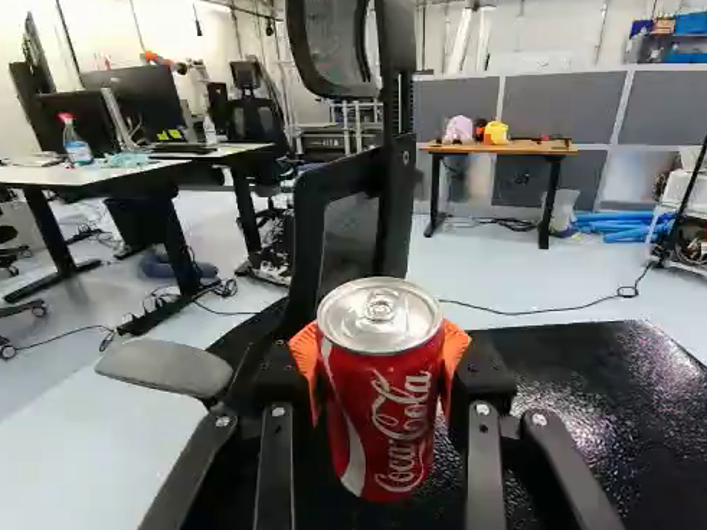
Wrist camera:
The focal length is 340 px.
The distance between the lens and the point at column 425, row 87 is 273 cm.
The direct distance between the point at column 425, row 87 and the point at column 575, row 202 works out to 150 cm.
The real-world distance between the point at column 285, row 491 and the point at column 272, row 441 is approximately 2 cm.
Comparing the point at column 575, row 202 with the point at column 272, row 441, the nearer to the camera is the point at column 272, row 441.
